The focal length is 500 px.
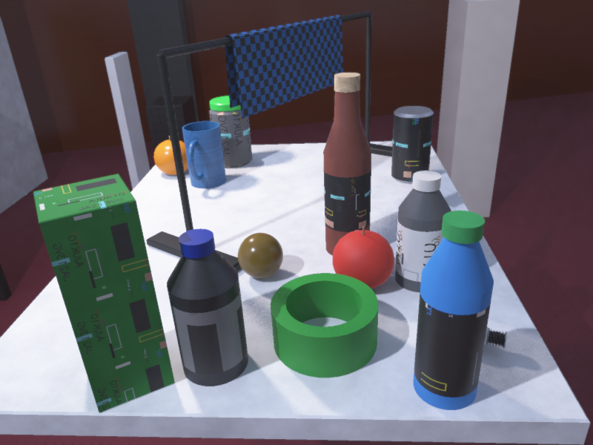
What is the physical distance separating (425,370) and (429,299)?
2.84 inches

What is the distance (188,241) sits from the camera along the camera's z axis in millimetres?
421

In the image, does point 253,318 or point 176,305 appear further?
point 253,318

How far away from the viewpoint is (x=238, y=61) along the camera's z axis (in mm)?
655

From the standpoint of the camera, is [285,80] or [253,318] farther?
[285,80]

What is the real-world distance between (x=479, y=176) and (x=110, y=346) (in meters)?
2.283

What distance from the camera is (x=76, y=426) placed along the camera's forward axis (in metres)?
0.450

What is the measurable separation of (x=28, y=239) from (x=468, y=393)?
262.2 cm

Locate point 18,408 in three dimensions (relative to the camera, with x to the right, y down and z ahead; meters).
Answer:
(-0.252, 0.169, 0.451)

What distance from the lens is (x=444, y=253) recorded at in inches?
14.89

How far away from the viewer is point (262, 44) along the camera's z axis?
686mm

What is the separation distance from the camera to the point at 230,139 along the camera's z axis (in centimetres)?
95.3

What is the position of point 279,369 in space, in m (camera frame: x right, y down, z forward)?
(-0.017, 0.142, 0.478)

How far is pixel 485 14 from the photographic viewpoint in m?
2.095

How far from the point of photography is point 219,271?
0.429 meters

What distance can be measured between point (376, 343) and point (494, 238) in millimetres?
2021

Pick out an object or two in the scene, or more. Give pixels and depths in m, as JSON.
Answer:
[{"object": "can", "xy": [411, 142], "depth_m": 0.834}, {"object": "bottle", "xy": [346, 165], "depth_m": 0.597}, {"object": "mug", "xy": [204, 154], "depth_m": 0.868}]

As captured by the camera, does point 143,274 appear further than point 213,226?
No
